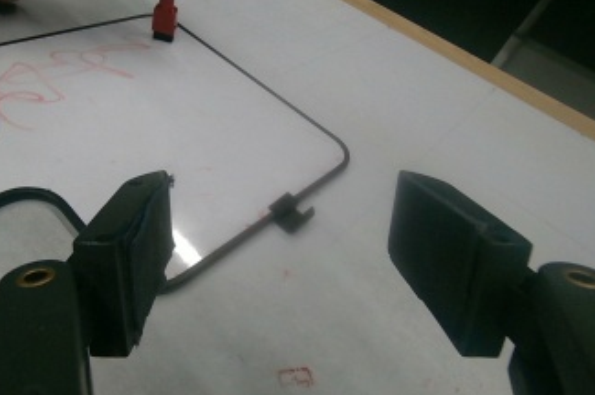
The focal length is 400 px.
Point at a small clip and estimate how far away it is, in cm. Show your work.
Pixel: (290, 213)
Edges: (278, 199), (302, 223)
Size in pixels = √((302 - 278)² + (223 - 199)²) = 34 px
Actual size ≈ 1.8 cm
Distance = focal length × actual size / size in pixels = 400 × 1.8 / 34 = 21.2 cm
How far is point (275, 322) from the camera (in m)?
0.17
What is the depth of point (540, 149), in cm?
31.2
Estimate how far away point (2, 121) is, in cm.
21.0
